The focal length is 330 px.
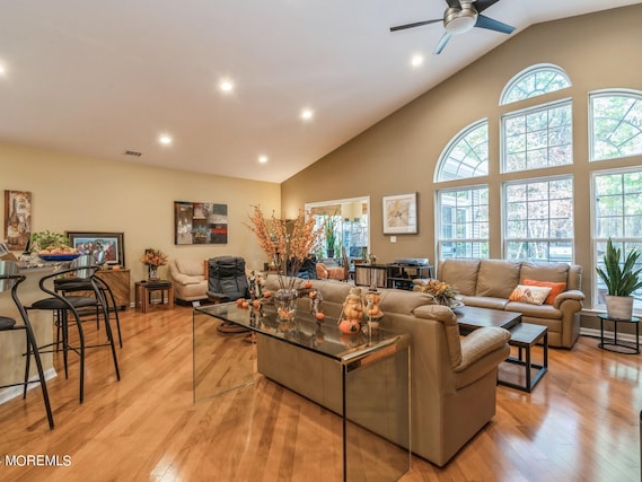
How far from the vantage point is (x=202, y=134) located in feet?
18.8

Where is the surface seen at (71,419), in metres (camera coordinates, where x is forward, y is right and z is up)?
(2.41, -1.81, -1.30)

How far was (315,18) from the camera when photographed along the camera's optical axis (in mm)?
3801

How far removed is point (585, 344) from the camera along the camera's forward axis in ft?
13.0

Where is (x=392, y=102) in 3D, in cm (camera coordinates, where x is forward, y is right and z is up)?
(600, 129, 252)

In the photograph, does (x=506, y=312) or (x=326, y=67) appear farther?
(x=326, y=67)

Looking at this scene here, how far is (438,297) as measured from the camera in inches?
140

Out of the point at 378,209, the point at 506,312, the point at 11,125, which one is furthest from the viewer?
the point at 378,209

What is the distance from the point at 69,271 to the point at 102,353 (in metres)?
1.66

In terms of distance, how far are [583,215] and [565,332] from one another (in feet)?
5.70

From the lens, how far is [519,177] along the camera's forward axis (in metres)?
4.99

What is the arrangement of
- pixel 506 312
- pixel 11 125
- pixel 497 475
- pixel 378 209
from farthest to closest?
1. pixel 378 209
2. pixel 11 125
3. pixel 506 312
4. pixel 497 475

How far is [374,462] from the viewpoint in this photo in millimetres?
1864

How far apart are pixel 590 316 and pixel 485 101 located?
11.5ft

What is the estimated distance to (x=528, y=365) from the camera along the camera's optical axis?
107 inches

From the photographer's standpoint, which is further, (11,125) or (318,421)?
(11,125)

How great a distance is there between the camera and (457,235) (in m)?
5.78

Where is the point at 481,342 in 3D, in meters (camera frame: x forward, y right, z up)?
(2.03, 0.98, -0.62)

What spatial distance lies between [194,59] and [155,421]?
386 centimetres

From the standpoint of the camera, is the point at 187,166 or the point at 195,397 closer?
the point at 195,397

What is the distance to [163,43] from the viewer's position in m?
3.66

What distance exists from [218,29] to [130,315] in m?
4.67

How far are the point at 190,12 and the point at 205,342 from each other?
11.7ft
